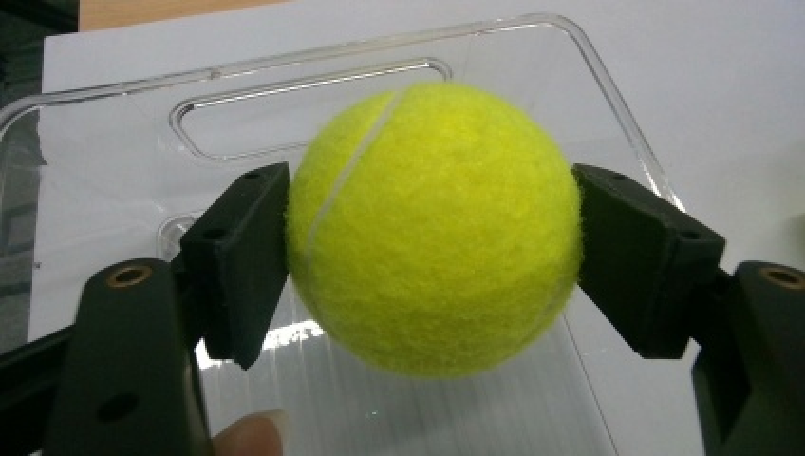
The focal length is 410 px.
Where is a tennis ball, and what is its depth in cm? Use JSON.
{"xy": [433, 232], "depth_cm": 7.9}
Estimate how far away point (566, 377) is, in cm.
15.3
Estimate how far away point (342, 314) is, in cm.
8.9
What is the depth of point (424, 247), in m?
0.08
